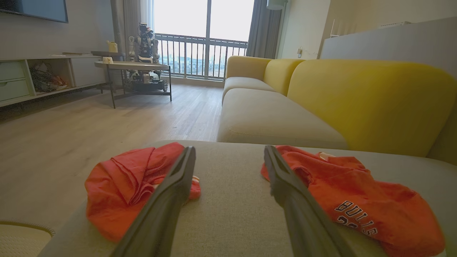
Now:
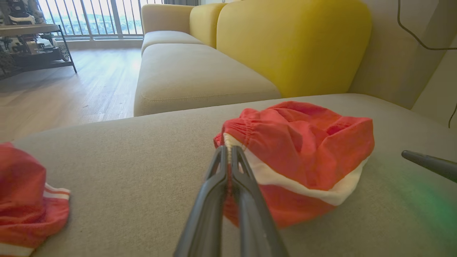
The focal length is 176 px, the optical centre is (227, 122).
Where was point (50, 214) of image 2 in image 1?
[192, 187]
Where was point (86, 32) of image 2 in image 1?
[182, 71]
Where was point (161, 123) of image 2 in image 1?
[248, 151]
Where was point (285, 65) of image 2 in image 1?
[357, 121]
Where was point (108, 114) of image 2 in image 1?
[190, 136]
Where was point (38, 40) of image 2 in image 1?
[150, 74]
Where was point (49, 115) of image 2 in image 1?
[149, 129]
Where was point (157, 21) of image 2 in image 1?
[239, 69]
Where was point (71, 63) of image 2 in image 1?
[169, 94]
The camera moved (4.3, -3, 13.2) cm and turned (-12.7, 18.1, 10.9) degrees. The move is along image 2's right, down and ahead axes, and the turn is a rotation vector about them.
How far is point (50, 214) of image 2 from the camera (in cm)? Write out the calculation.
In image 1: (192, 187)
Lens distortion: too large to triangulate
Depth by eye ≈ 17.6 cm
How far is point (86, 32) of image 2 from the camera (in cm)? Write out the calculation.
In image 1: (182, 71)
Lens distortion: too large to triangulate
Depth by eye ≈ 276.2 cm
